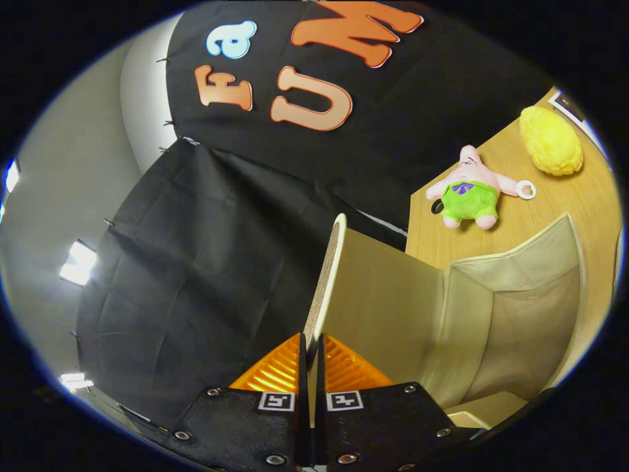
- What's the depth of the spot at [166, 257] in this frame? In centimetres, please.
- 71.9 centimetres
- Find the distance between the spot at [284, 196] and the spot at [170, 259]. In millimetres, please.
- 595 millimetres
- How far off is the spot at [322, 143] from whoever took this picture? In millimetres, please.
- 815 millimetres
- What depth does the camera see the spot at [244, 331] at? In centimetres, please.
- 68.7 centimetres
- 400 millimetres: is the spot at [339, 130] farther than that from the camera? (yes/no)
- yes
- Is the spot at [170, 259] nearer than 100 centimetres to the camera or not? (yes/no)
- yes
